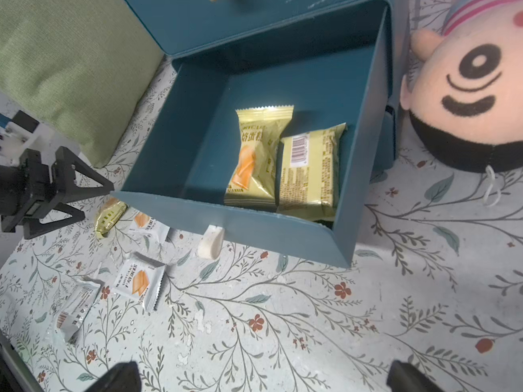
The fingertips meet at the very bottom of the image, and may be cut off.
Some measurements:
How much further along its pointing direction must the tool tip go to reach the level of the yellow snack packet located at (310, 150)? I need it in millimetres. 150 mm.
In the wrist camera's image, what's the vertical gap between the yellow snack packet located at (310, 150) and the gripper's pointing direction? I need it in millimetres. 44 mm up.
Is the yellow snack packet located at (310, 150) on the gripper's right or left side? Right.
